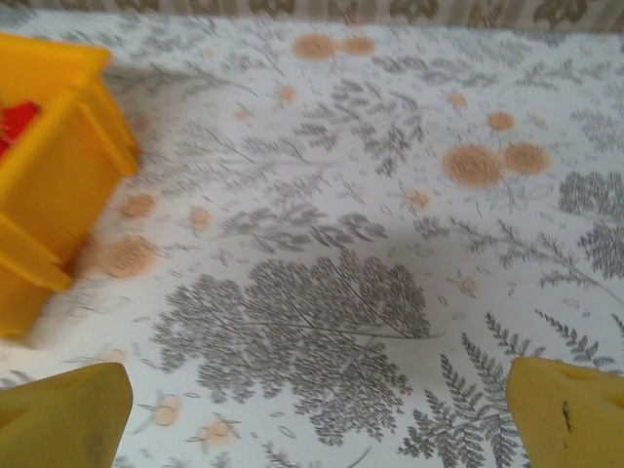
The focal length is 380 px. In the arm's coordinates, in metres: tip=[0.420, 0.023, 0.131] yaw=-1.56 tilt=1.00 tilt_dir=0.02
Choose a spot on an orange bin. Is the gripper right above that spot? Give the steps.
Orange bin: pixel (49, 195)
Where the gripper would land: (321, 427)
Offset right in the image ≈ -0.143 m
Offset up in the image ≈ 0.109 m
Image right, in the arm's axes = (cos(yaw), sin(yaw)) = (cos(-1.56), sin(-1.56)) = (0.011, -1.000)
Image up, in the arm's axes = (-sin(yaw), cos(yaw)) = (1.000, 0.011)
Move = offset right × image right + offset up × image up = -0.143 × (0.011, -1.000) + 0.109 × (1.000, 0.011) = (0.107, 0.144) m
Goal = tip + move = (0.420, 0.023) + (0.107, 0.144) = (0.527, 0.167) m
Distance to move = √(0.107² + 0.144²) = 0.179 m
Lined up (within 0.02 m)? 0.179 ≥ 0.02, so no
